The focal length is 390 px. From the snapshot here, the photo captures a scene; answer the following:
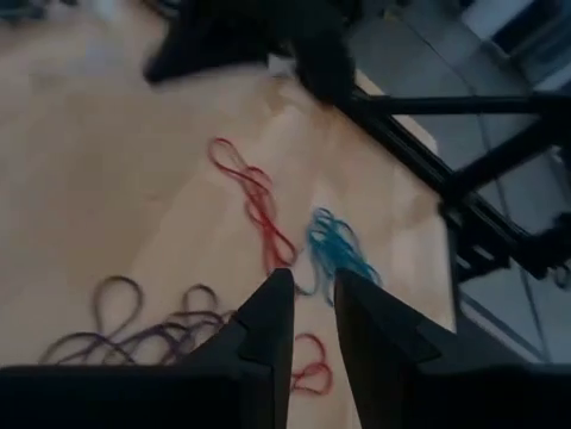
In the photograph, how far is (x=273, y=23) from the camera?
0.20m

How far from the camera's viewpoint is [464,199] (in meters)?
0.67

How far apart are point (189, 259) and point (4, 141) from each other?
0.15 m

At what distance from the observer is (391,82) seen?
10.154ft

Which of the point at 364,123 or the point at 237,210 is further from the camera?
the point at 364,123

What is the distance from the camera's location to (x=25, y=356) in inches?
8.29

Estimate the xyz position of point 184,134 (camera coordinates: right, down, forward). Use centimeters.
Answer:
(-9.9, -7.9, 37.6)

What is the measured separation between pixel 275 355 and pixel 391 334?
21 millimetres

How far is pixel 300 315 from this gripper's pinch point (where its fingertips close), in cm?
24.7

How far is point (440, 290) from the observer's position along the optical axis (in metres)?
0.51

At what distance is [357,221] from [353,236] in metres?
0.03

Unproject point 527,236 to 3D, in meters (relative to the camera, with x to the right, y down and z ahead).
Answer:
(0.476, 0.043, 0.761)

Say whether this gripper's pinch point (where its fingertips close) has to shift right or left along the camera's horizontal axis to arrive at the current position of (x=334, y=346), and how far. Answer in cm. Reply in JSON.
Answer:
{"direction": "right", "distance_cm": 3.7}

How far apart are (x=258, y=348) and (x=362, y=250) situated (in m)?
0.40

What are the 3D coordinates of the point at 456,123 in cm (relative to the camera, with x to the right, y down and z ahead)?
(158.5, -84.5, 359.9)

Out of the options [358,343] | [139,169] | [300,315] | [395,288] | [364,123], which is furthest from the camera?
[364,123]

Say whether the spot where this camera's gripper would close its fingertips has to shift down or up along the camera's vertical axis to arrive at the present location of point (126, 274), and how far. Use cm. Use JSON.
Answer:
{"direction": "down", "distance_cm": 2.2}

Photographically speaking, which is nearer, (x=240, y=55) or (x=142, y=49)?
(x=240, y=55)

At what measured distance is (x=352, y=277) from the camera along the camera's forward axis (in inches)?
3.91

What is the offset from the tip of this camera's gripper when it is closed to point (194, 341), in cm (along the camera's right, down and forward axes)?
(-7.4, 7.1, 16.5)

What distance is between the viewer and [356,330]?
84 mm

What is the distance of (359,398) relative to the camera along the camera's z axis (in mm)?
83

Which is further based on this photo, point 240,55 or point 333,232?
point 333,232

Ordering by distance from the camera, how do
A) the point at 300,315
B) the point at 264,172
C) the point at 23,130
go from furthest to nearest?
the point at 264,172, the point at 300,315, the point at 23,130

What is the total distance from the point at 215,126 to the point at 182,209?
0.12 m

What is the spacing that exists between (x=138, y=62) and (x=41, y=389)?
0.41 meters

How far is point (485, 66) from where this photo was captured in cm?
516.4
